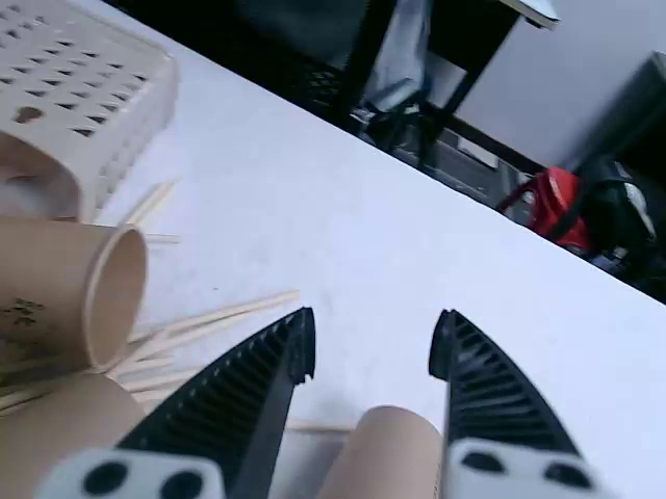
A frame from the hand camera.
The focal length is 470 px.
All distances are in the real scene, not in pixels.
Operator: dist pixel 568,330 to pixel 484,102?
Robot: 73.3 inches
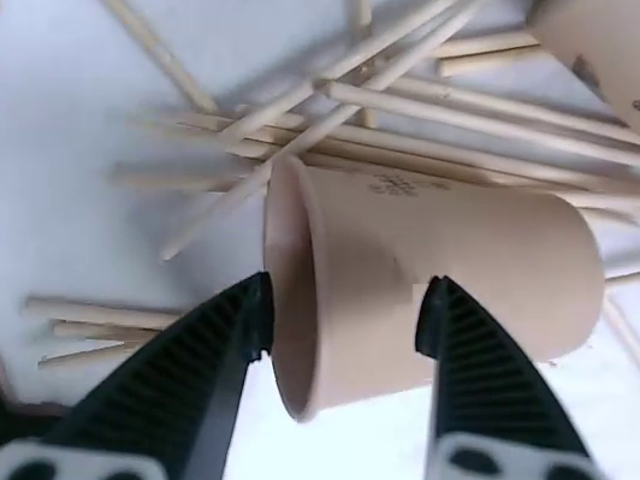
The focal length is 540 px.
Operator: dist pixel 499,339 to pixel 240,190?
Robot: 4.4 inches
